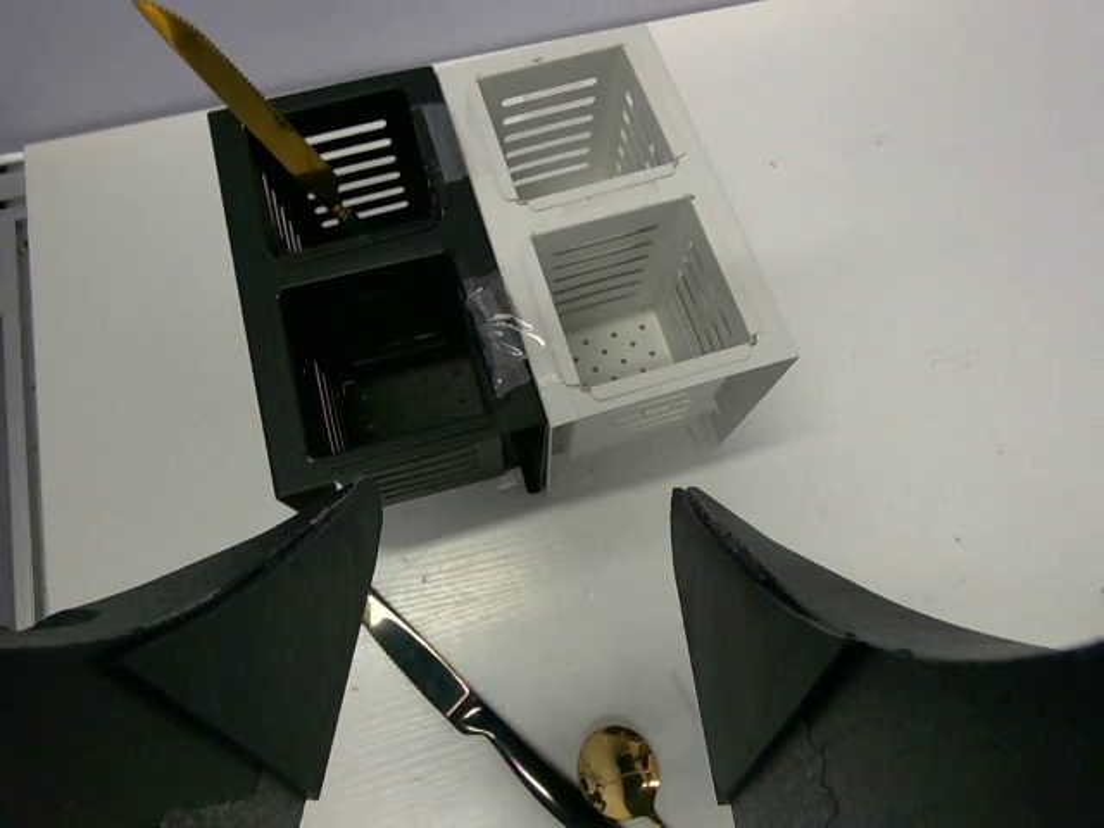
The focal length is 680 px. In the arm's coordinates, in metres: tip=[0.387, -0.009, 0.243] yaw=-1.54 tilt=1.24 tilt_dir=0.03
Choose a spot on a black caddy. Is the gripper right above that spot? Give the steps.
Black caddy: pixel (371, 371)
Where the gripper would land: (533, 601)
Error right in the picture ≈ -0.092 m
Error up in the picture ≈ 0.119 m
Picture right, in the arm's axes = (cos(yaw), sin(yaw)) = (cos(-1.54), sin(-1.54)) = (0.031, -1.000)
Picture up, in the arm's axes = (-sin(yaw), cos(yaw)) = (1.000, 0.031)
Move = error right × picture right + error up × picture up = -0.092 × (0.031, -1.000) + 0.119 × (1.000, 0.031) = (0.116, 0.096) m
Goal = tip + move = (0.387, -0.009) + (0.116, 0.096) = (0.503, 0.087) m
Length of the move = √(0.116² + 0.096²) = 0.151 m
Lined up (within 0.02 m)? 0.151 ≥ 0.02, so no
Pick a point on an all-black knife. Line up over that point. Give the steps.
All-black knife: pixel (457, 690)
Where the gripper would land: (533, 601)
Error right in the picture ≈ -0.039 m
Error up in the picture ≈ -0.046 m
Picture right, in the arm's axes = (cos(yaw), sin(yaw)) = (cos(-1.54), sin(-1.54)) = (0.031, -1.000)
Picture up, in the arm's axes = (-sin(yaw), cos(yaw)) = (1.000, 0.031)
Move = error right × picture right + error up × picture up = -0.039 × (0.031, -1.000) + (-0.046) × (1.000, 0.031) = (-0.047, 0.038) m
Goal = tip + move = (0.387, -0.009) + (-0.047, 0.038) = (0.340, 0.029) m
Length of the move = √((-0.047)² + 0.038²) = 0.060 m
Lined up already (within 0.02 m)? 0.060 ≥ 0.02, so no
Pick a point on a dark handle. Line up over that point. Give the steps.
Dark handle: pixel (523, 759)
Where the gripper would land: (533, 601)
Error right in the picture ≈ -0.004 m
Error up in the picture ≈ -0.078 m
Picture right, in the arm's axes = (cos(yaw), sin(yaw)) = (cos(-1.54), sin(-1.54)) = (0.031, -1.000)
Picture up, in the arm's axes = (-sin(yaw), cos(yaw)) = (1.000, 0.031)
Move = error right × picture right + error up × picture up = -0.004 × (0.031, -1.000) + (-0.078) × (1.000, 0.031) = (-0.078, 0.002) m
Goal = tip + move = (0.387, -0.009) + (-0.078, 0.002) = (0.309, -0.007) m
Length of the move = √((-0.078)² + 0.002²) = 0.078 m
Lined up already (within 0.02 m)? 0.078 ≥ 0.02, so no
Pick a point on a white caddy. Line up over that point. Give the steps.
White caddy: pixel (630, 302)
Where the gripper would land: (533, 601)
Error right in the picture ≈ 0.051 m
Error up in the picture ≈ 0.162 m
Picture right, in the arm's axes = (cos(yaw), sin(yaw)) = (cos(-1.54), sin(-1.54)) = (0.031, -1.000)
Picture up, in the arm's axes = (-sin(yaw), cos(yaw)) = (1.000, 0.031)
Move = error right × picture right + error up × picture up = 0.051 × (0.031, -1.000) + 0.162 × (1.000, 0.031) = (0.164, -0.046) m
Goal = tip + move = (0.387, -0.009) + (0.164, -0.046) = (0.551, -0.055) m
Length of the move = √(0.164² + (-0.046)²) = 0.170 m
Lined up already (within 0.02 m)? 0.170 ≥ 0.02, so no
